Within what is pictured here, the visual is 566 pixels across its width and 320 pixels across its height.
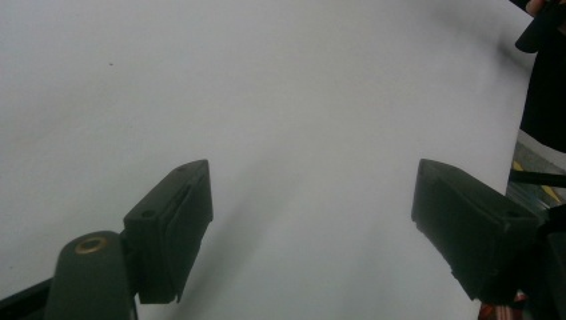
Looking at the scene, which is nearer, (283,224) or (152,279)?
(152,279)

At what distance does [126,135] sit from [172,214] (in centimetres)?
10.3

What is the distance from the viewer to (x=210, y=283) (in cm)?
13.1

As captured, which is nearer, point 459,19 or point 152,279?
point 152,279

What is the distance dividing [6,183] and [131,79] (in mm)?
80

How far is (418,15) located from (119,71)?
0.315 m

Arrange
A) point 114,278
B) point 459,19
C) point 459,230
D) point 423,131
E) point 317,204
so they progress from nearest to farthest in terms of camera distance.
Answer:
point 114,278
point 459,230
point 317,204
point 423,131
point 459,19

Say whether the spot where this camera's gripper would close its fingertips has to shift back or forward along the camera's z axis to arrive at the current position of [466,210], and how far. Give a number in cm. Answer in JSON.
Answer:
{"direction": "back", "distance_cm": 3.9}

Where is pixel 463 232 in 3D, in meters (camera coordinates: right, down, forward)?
(0.047, 0.019, 0.075)

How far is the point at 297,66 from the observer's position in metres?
0.221

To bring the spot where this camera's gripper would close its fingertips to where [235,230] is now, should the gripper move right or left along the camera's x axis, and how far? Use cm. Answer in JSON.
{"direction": "left", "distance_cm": 3.4}

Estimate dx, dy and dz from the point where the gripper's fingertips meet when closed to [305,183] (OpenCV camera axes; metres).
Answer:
(0.003, 0.006, 0.059)

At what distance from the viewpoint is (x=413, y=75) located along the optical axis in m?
0.265

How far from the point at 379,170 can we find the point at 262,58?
4.58 inches

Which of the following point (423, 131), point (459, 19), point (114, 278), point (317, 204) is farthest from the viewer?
point (459, 19)

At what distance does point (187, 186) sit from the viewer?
8.1 centimetres

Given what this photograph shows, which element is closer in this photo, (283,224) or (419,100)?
(283,224)

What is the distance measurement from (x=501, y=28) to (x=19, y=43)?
0.493m

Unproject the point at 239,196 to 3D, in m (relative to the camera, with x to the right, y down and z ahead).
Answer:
(-0.023, 0.020, 0.156)

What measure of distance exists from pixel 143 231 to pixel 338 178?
0.134 m

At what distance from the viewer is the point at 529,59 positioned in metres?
0.359

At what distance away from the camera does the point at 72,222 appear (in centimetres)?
12.6

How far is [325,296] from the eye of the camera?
0.145m

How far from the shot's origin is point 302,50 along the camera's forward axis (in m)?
0.232

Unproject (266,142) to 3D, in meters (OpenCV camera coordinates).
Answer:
(-0.010, -0.011, 0.178)

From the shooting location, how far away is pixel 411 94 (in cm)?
25.0

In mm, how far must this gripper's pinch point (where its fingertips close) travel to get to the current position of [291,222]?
52
